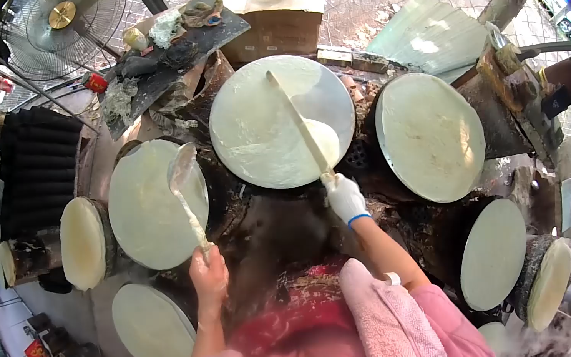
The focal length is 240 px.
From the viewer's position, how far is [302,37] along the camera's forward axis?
1.377 metres

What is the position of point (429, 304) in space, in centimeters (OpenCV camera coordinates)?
(21.5, 17.4, 26.2)

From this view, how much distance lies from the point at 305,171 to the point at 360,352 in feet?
1.513

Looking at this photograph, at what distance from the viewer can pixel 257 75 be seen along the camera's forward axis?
2.051 feet

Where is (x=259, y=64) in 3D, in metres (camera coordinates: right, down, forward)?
(-0.072, -0.339, 0.636)

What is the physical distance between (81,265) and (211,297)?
72.4 cm

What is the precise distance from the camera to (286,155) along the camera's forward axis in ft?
1.980

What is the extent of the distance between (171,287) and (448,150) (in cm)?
97.2

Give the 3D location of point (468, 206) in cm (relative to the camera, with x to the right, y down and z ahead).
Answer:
(65.0, 7.0, 65.2)

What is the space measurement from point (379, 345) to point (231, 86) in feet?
2.211

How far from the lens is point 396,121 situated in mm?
593

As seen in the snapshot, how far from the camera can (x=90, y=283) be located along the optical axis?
621 mm

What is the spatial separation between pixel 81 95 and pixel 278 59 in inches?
90.82

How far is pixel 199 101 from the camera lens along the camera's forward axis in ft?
2.547

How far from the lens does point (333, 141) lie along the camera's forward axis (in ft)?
1.934

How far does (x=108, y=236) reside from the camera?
0.701 meters

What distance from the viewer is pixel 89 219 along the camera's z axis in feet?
2.085

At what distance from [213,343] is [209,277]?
134 mm
